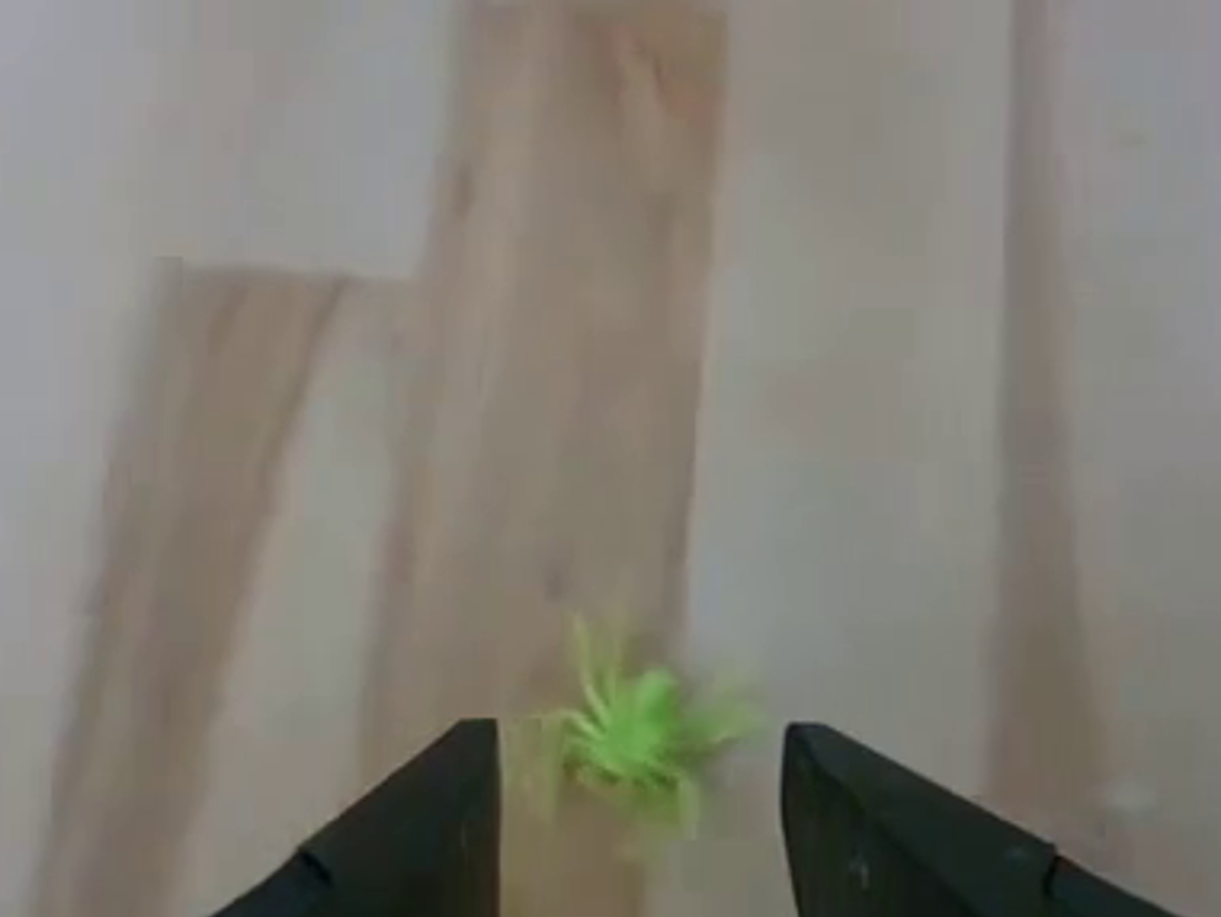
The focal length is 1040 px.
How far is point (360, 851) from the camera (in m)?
0.07
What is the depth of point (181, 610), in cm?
15.1
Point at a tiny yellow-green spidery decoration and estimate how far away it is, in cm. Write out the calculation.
Location: (639, 739)
Opposite edges: (619, 807), (665, 667)
Size in pixels = sqrt((665 - 619)**2 + (807 - 667)**2) = 147 px
Physical size ~ 2.1 cm
Distance from the camera = focal length * physical size / size in pixels = 1040 * 2.1 / 147 = 14.9 cm
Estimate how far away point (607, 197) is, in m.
0.16
